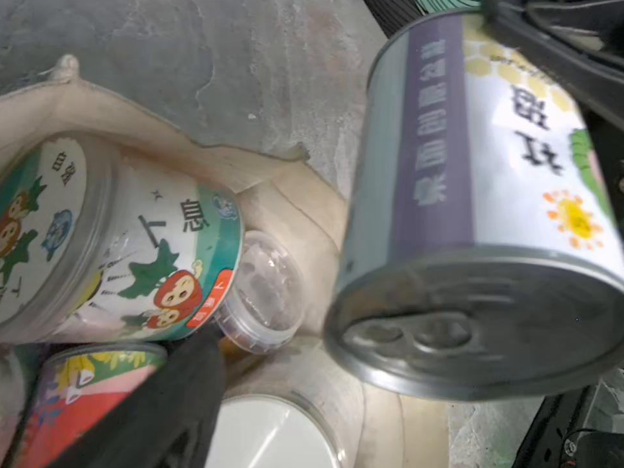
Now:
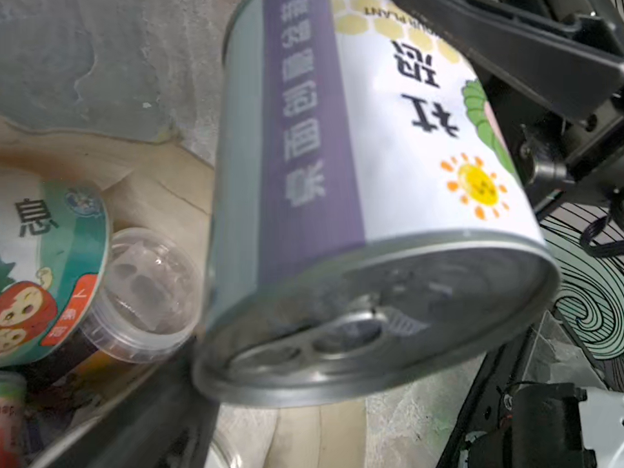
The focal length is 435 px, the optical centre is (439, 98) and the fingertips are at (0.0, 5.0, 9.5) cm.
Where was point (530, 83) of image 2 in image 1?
out of view
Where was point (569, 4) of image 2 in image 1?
out of view
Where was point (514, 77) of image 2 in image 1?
out of view
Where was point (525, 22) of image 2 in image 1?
out of view
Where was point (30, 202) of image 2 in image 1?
[190, 202]
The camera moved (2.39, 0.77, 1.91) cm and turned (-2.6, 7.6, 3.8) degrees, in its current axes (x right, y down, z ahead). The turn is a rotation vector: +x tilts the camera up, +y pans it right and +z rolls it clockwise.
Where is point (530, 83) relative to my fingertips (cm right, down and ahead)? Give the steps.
Same point in image 1: out of view, so can't triangulate
Depth by eye ≈ 12.0 cm
Right of the camera = (x - centre x) · depth / focal length = (530 - 439) · 12.0 / 435 = 2.5 cm
Down from the camera = (y - centre y) · depth / focal length = (83 - 98) · 12.0 / 435 = -0.4 cm
Offset = (right, down, depth) - fingertips = (2.5, -0.4, 12.0) - (0.0, 5.0, 9.5) = (2.5, -5.4, 2.5) cm
Would the fingertips close on that exact spot? no
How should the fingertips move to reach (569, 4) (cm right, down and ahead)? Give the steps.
Same point in image 1: out of view, so can't triangulate
Depth by eye ≈ 13.8 cm
Right of the camera ≈ 4.1 cm
Down from the camera ≈ -2.8 cm
Offset = (right, down, depth) - fingertips = (4.1, -2.8, 13.8) - (0.0, 5.0, 9.5) = (4.1, -7.8, 4.3) cm
Would the fingertips close on that exact spot? no
